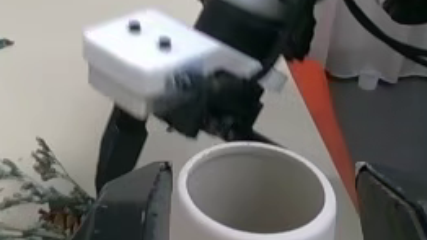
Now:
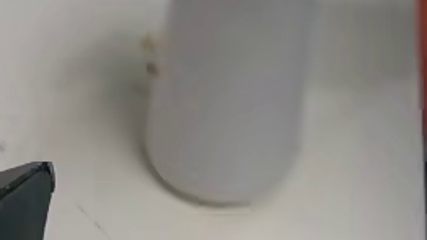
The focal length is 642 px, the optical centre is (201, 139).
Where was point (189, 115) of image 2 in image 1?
out of view
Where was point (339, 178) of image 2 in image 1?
out of view
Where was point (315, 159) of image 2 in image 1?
out of view
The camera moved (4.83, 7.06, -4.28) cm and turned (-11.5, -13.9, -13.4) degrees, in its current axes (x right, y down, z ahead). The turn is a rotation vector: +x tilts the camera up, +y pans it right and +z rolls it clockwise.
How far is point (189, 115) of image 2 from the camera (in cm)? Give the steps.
In image 1: out of view, so can't triangulate
Depth ≈ 28.6 cm
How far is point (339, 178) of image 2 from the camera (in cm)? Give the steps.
In image 1: out of view, so can't triangulate
Depth ≈ 34.5 cm
